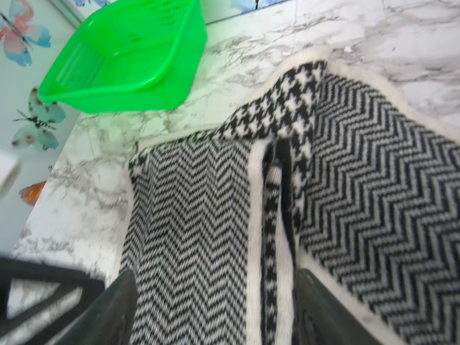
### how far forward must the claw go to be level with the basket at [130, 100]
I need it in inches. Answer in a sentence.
Only counting the approach direction, the basket at [130, 100] is forward of the fingertip plane by 12.8 in.

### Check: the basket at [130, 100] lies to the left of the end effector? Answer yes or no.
yes

